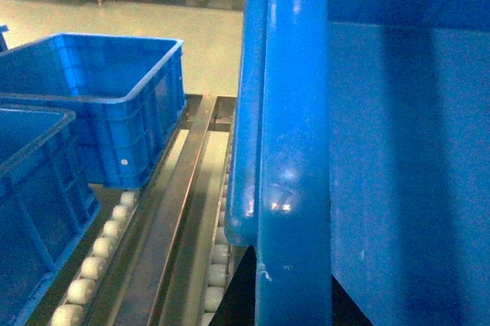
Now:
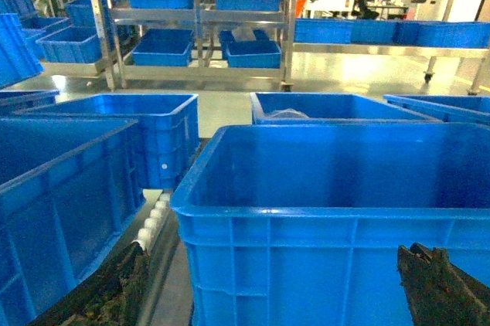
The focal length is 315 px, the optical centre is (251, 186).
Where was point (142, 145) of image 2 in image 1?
[93, 136]
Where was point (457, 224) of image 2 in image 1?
out of view
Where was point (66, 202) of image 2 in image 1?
out of view
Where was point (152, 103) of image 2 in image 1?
[126, 49]
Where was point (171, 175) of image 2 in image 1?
[133, 173]
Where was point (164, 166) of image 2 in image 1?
[123, 162]
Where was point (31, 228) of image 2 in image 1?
out of view
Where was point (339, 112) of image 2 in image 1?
hidden
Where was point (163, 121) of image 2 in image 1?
[116, 109]
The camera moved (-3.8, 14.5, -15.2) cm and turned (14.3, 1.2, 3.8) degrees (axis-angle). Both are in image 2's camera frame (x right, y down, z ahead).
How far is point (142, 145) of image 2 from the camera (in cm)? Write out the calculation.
In image 1: (93, 136)
Lens distortion: small
With the camera's turn undone = (93, 136) rotated by (-14.3, -1.2, -3.8) degrees = (85, 226)
Parallax in y = 226 - 145 = 81 px
Pixels from centre = 226 - 186 = 40 px
Depth = (focal length × move down - pixels from centre × move ahead) / parallax = (315 × 14.5 - 40 × (-15.2)) / 81 = (4567.5 - (-608)) / 81 = 5175.5 / 81 = 63.9 cm
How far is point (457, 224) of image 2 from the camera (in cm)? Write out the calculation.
In image 1: out of view, so can't triangulate
Estimated depth ≈ 23.0 cm
